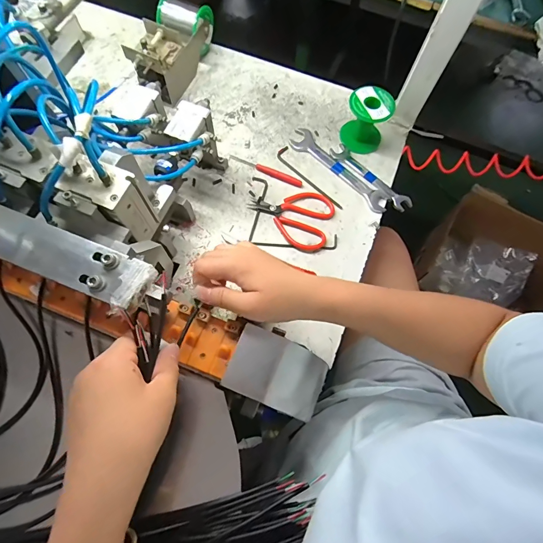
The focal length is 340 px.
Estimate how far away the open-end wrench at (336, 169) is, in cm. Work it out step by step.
Edges: (295, 133), (385, 209)
Physical size parallel to the image plane ≈ 19.0 cm
Apparent size = √((385 - 295)² + (209 - 133)²) = 118 px
Depth = focal length · physical size / apparent size = 340 · 19.0 / 118 = 54.7 cm
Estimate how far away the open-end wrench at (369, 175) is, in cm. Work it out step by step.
Edges: (332, 148), (406, 207)
Physical size parallel to the image plane ≈ 15.4 cm
Apparent size = √((406 - 332)² + (207 - 148)²) = 95 px
Depth = focal length · physical size / apparent size = 340 · 15.4 / 95 = 55.1 cm
